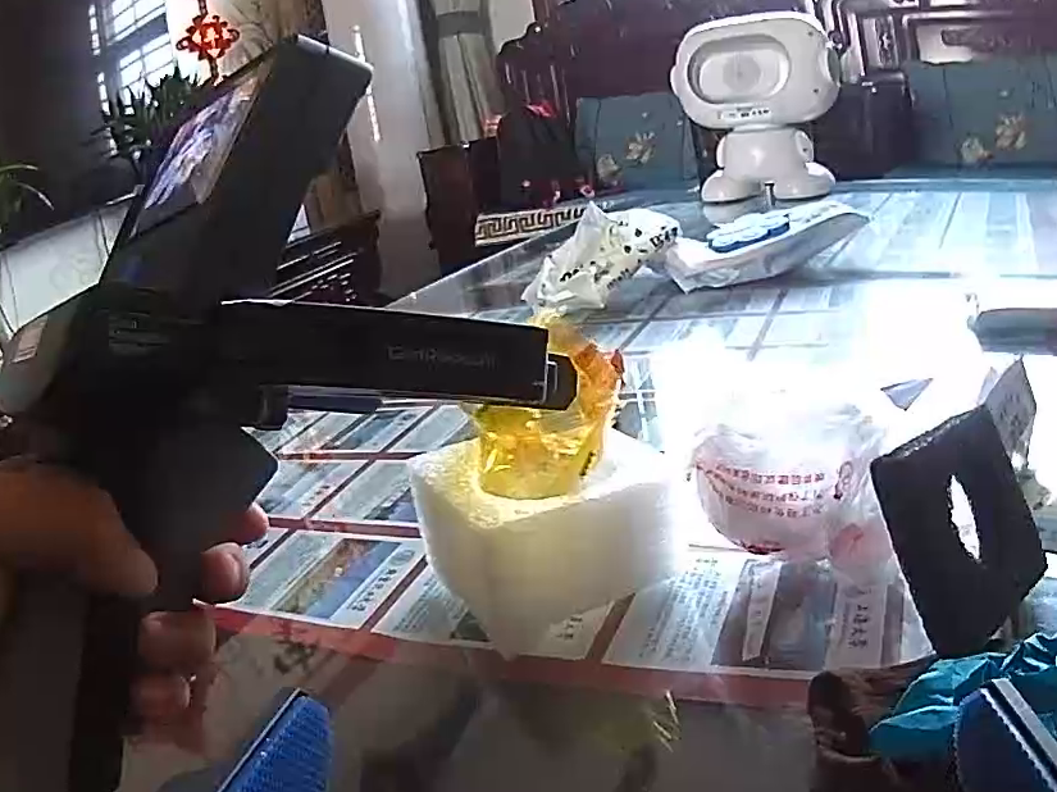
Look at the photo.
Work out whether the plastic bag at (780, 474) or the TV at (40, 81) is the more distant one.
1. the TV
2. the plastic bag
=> 1
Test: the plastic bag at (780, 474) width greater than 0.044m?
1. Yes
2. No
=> 1
